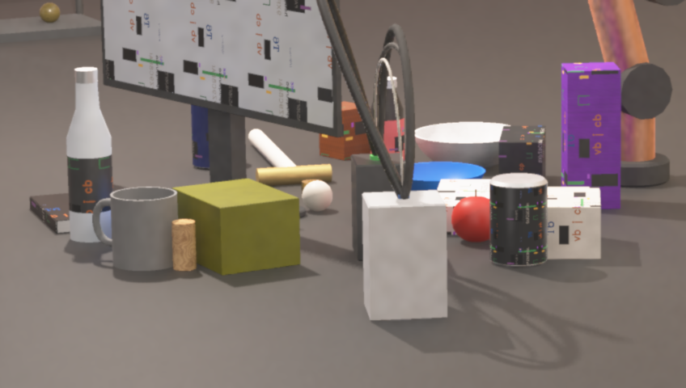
the hammer at pixel (284, 165) or the mug at pixel (139, 227) nearer to camera -> the mug
how much deeper in the frame is the ball at pixel (317, 196) than the spot at pixel (501, 312)
No need to be exact. Write numbers in words. -> fifty-five centimetres
What's the depth to the bottle at pixel (88, 160)? No need to be exact. Write numbers in words. -> three hundred forty-seven centimetres
How long would a straight line from the bottle at pixel (88, 160) to the mug at pixel (139, 227) be? No need to be exact. Write numbers in words. -> nineteen centimetres
If you stretched a string from the hammer at pixel (284, 165) straight to the ball at pixel (317, 196), how long would it be? No need to be exact. Write numbers in words. -> twenty-four centimetres
Estimate the distance between the camera and the spot at pixel (499, 243). No need to be exact. Write numbers in words. -> three hundred thirty centimetres
